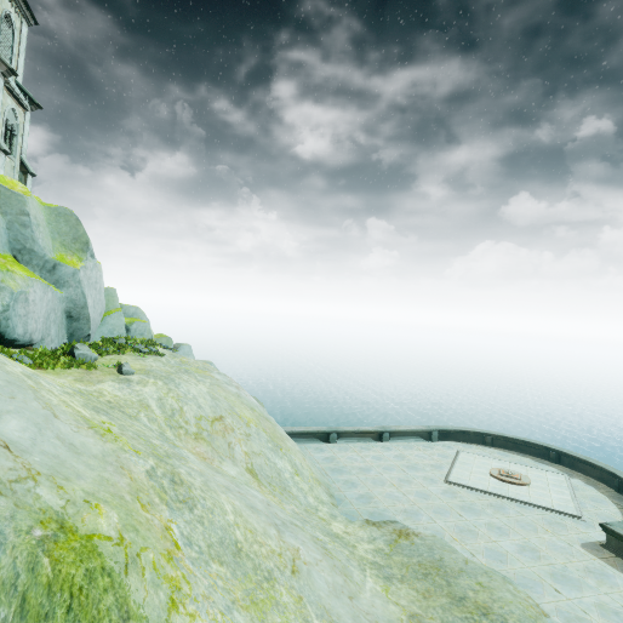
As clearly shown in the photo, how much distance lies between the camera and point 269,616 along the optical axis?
7818mm

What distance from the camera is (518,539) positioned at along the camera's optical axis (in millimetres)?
16346

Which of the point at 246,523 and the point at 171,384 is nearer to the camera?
the point at 246,523

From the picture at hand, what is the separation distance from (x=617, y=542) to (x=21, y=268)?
25.3 metres

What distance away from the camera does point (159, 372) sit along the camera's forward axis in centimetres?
1599

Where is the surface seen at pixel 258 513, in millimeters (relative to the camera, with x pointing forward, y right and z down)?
(10730, -1480, 5423)

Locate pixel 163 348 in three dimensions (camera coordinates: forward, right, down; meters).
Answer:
(21.93, -8.64, 2.08)

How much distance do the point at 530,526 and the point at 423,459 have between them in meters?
7.00

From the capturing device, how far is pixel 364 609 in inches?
410

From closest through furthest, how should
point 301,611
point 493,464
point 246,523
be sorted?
1. point 301,611
2. point 246,523
3. point 493,464

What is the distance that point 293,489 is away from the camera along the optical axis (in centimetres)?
1609

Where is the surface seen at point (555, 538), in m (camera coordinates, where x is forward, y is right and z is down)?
(16.76, 9.61, 8.97)

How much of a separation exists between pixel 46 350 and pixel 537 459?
28124 mm

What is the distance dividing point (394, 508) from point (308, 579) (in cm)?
892

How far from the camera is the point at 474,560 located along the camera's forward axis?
48.1ft

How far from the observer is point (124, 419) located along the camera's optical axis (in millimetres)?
10689

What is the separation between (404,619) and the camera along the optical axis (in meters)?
10.6

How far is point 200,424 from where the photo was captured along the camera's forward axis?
1432 centimetres

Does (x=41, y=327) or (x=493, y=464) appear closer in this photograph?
(x=41, y=327)

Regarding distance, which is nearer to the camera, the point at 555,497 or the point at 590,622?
the point at 590,622

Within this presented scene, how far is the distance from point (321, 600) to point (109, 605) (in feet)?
20.7

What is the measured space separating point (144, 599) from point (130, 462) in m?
2.95

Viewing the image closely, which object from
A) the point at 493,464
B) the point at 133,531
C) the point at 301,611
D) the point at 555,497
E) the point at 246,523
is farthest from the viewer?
the point at 493,464
